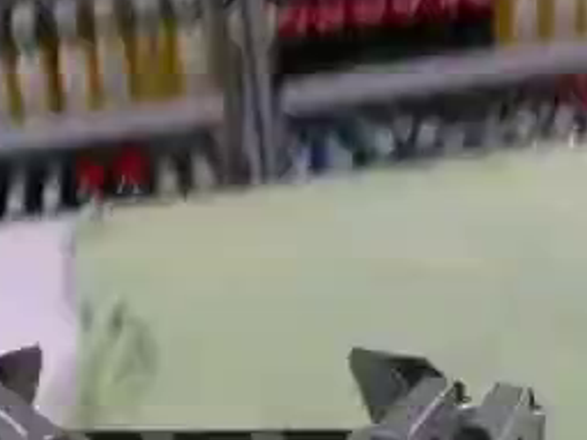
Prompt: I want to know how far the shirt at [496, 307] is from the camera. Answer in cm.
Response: 48.8

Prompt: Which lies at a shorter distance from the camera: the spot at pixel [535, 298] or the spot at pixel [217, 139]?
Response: spot at pixel [535, 298]

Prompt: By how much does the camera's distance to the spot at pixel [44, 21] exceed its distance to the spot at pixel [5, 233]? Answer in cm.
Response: 67.0

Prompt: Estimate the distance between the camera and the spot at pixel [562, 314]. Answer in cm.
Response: 47.7

